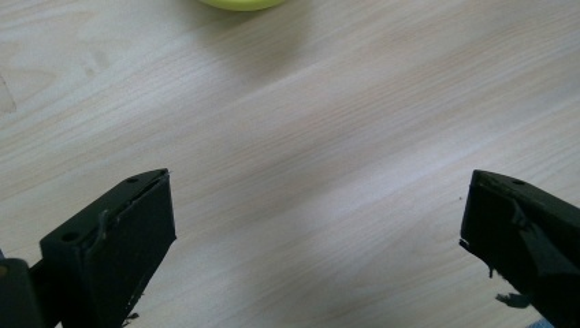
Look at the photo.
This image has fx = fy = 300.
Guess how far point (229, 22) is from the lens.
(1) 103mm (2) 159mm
2

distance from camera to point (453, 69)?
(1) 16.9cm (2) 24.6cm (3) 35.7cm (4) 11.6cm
1

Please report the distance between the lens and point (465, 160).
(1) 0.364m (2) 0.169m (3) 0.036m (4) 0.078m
2

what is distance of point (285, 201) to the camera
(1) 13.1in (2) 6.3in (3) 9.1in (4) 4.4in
2

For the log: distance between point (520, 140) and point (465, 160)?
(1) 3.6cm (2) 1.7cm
1

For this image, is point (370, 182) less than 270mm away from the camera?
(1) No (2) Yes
2

